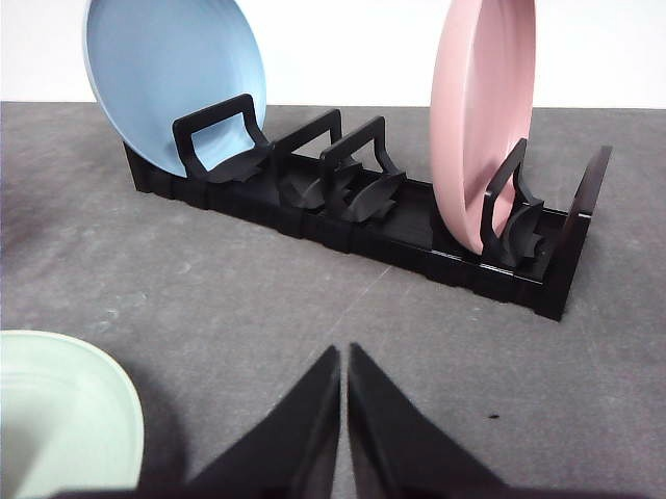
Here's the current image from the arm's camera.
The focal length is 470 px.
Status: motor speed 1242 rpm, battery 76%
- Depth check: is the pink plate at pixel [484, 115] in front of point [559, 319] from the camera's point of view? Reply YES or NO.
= NO
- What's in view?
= A black rack holding a blue plate and a pink plate, a pale green plate, a dark grey surface and the black gripper.
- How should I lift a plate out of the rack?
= Grip it by the exposed rim and pull it straight up along its slot so it doesn't catch on the dividers.
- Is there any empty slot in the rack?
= Yes, there is an empty slot in the rack.
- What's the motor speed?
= 1242 rpm
